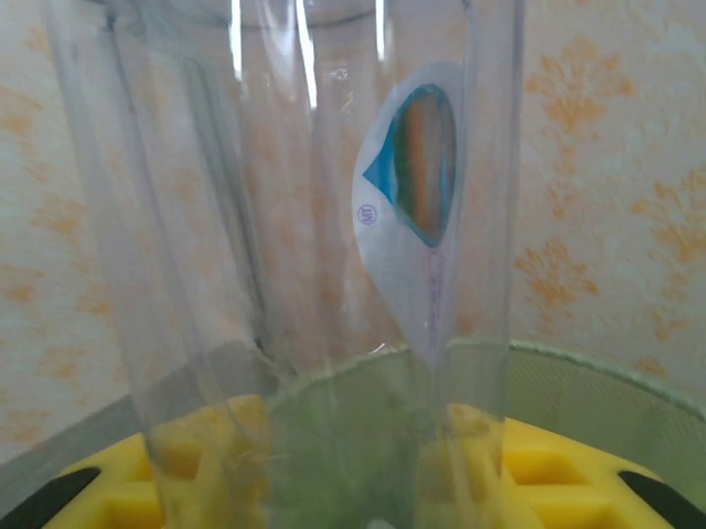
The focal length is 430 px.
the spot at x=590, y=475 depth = 63 millimeters
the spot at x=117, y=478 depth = 61 millimeters
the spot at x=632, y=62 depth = 212 millimeters
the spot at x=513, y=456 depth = 70 millimeters
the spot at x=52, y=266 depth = 531 millimeters
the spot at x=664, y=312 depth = 249 millimeters
